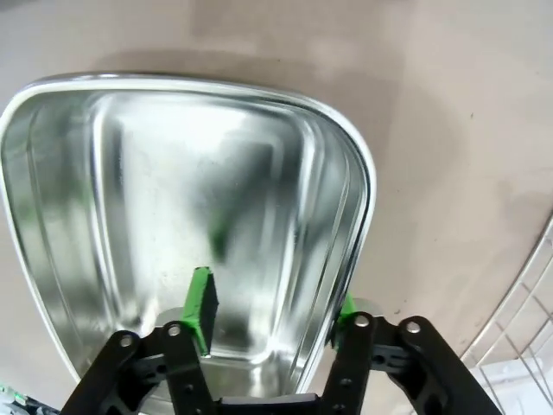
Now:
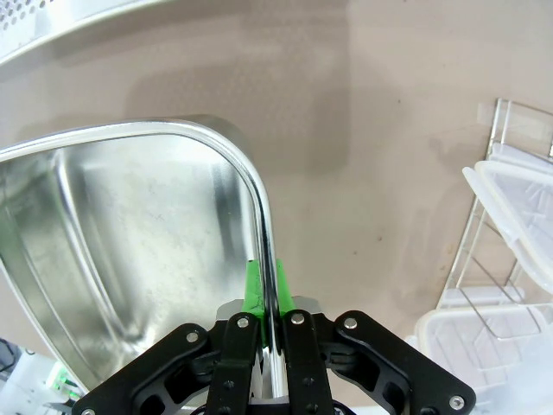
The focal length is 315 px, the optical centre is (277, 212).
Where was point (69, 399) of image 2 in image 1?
[14, 400]
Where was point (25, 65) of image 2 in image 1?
out of view
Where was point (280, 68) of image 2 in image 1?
[282, 28]
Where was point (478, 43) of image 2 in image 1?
out of view
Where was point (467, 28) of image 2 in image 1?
out of view
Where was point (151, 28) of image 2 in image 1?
out of view
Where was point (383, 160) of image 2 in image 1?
[428, 206]
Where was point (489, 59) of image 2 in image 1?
out of view
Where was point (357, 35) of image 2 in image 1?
out of view
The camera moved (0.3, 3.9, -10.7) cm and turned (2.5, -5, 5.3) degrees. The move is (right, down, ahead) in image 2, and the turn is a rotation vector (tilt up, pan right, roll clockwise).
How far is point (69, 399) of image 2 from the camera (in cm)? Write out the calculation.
Same point in image 1: (14, 400)
Lens distortion: too large to triangulate
Estimated depth ~ 60.5 cm
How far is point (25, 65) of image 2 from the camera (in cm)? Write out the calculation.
Same point in image 1: out of view, so can't triangulate
Estimated depth ~ 22.0 cm
